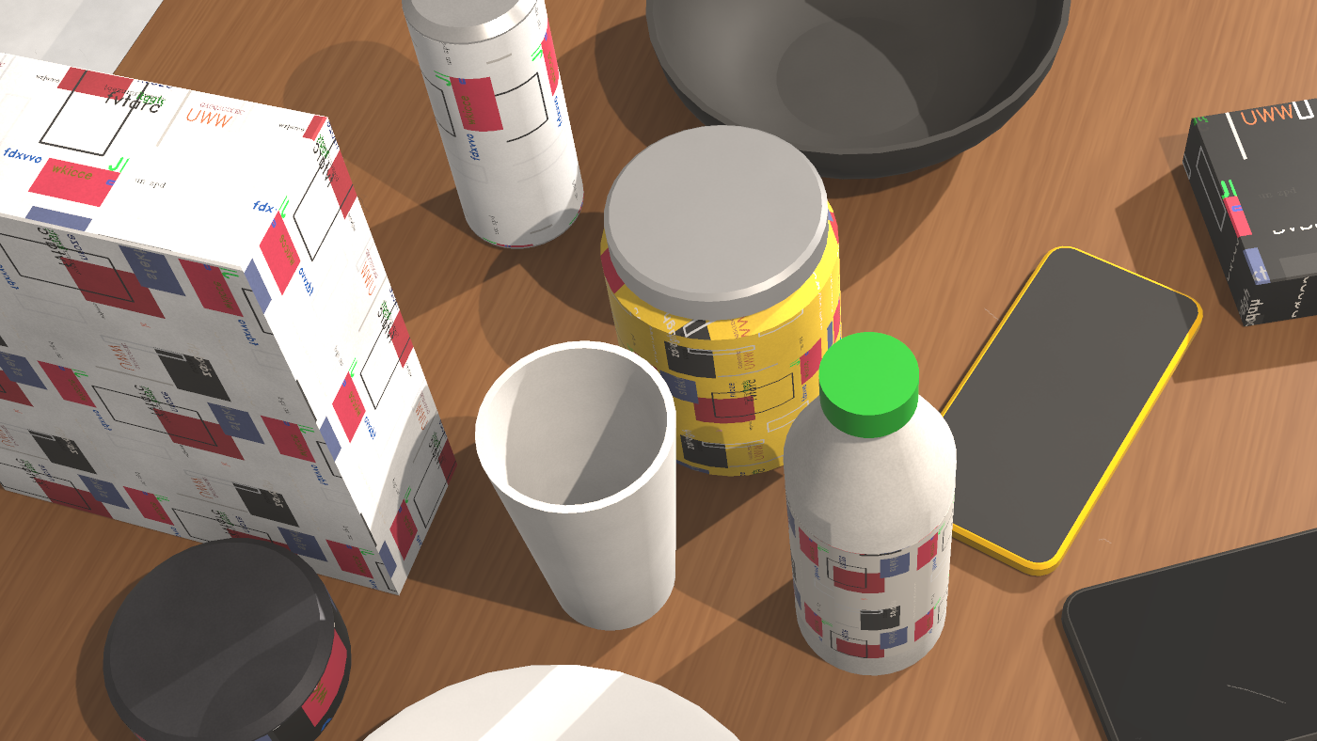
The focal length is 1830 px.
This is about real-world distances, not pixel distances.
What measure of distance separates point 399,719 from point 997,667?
0.21 meters

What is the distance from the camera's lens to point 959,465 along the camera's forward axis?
0.70 m

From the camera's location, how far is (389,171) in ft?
2.70

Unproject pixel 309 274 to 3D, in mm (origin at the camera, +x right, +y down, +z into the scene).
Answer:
(-109, -30, 570)

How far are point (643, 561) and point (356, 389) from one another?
0.382 feet

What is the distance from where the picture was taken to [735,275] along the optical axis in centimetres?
62.3

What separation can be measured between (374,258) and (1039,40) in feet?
1.07

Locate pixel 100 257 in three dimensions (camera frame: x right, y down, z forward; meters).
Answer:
(-0.168, -0.034, 0.551)

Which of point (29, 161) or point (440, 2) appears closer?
point (29, 161)

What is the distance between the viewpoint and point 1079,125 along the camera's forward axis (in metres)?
0.80

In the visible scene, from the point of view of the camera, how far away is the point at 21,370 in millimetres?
640

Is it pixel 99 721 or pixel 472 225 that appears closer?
pixel 99 721

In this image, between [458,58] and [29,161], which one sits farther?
[458,58]

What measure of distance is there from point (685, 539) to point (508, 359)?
114 mm

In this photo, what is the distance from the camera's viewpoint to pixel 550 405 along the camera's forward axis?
64.6cm

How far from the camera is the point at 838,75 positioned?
82.2cm

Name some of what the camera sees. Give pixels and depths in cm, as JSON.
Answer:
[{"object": "bottle", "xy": [870, 509], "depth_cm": 57.0}, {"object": "box", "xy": [205, 326], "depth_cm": 56.7}]

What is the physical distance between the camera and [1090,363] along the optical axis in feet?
2.36
